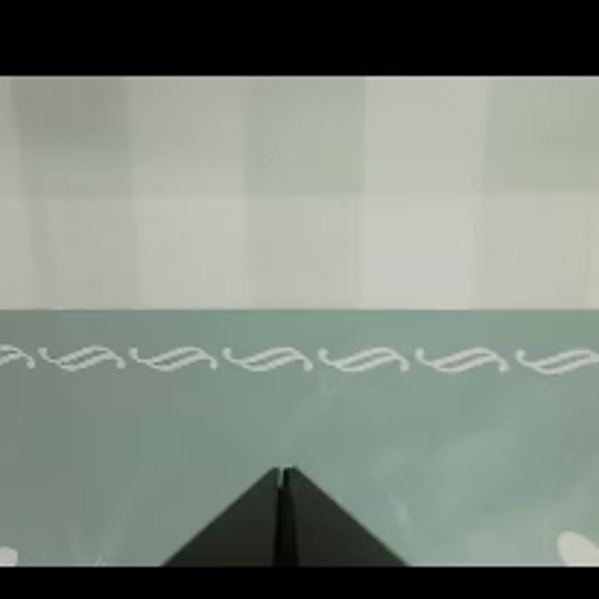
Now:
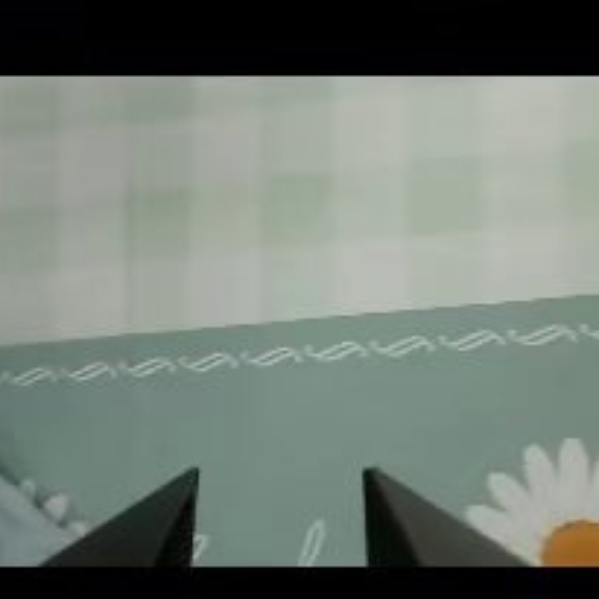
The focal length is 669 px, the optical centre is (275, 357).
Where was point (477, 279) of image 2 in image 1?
[586, 281]
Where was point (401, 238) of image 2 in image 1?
[484, 209]
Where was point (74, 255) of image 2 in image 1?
out of view
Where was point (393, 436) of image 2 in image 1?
[431, 480]
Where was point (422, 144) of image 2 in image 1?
out of view
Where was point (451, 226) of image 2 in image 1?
[563, 197]
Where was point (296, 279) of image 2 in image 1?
[316, 258]
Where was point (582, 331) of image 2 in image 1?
out of view
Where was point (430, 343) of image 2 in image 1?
[502, 366]
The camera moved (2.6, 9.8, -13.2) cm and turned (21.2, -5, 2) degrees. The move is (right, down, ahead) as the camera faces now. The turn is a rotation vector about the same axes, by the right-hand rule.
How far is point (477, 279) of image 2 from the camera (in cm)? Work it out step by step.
Match in image 1: (586, 281)
Lens distortion: small
Without the rotation = (586, 281) rotated by (-21.2, 5, -2) degrees = (671, 522)
Parallax in y = 522 - 279 = 243 px
Pixels from centre = 522 - 357 = 165 px
Depth = (focal length * move down - pixels from centre * move ahead) / parallax = (669 * 9.8 - 165 * (-13.2)) / 243 = (6556.2 - (-2178)) / 243 = 8734.2 / 243 = 35.9 cm
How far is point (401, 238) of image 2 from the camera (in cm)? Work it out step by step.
Match in image 1: (484, 209)
Lens distortion: small
Without the rotation = (484, 209) rotated by (-21.2, 5, -2) degrees = (546, 451)
Parallax in y = 451 - 238 = 213 px
Pixels from centre = 451 - 357 = 94 px
Depth = (focal length * move down - pixels from centre * move ahead) / parallax = (669 * 9.8 - 94 * (-13.2)) / 213 = (6556.2 - (-1240.8)) / 213 = 7797 / 213 = 36.6 cm
